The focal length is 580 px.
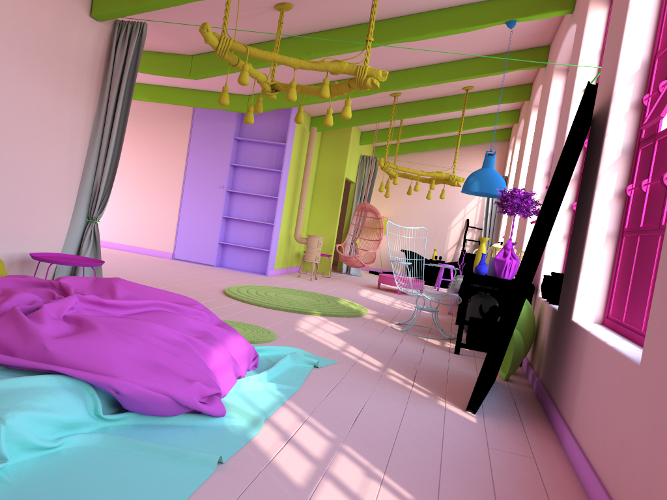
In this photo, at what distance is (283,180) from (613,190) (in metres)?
6.93

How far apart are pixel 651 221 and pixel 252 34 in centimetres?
515

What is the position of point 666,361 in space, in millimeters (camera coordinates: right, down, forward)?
(1238, 391, 2151)

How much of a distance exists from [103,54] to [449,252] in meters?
10.7

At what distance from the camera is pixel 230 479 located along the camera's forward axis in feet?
7.73

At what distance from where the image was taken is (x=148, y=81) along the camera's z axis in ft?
31.1

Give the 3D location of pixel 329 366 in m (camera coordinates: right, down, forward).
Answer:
(-0.03, 0.85, 4.48)

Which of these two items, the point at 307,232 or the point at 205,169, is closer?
the point at 205,169

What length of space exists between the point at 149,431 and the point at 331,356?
2.29 meters

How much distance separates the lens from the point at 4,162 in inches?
185

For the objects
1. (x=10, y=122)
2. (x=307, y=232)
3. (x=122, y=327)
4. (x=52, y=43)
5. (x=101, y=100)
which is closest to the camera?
(x=122, y=327)

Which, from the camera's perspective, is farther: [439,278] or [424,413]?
[439,278]

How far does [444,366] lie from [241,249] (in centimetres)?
610

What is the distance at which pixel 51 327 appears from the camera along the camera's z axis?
272 centimetres

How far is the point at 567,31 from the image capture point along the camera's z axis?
22.1 feet

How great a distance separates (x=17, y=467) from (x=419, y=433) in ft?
6.61

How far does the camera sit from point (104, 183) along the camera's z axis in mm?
5687

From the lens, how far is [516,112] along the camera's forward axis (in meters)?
12.3

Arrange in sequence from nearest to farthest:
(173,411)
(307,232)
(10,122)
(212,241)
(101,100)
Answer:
(173,411) < (10,122) < (101,100) < (212,241) < (307,232)

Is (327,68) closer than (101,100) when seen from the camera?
Yes

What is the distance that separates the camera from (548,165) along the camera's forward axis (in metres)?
7.52

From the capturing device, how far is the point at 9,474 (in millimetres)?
2118

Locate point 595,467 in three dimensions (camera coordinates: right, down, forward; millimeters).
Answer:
(1269, 1019, 2797)
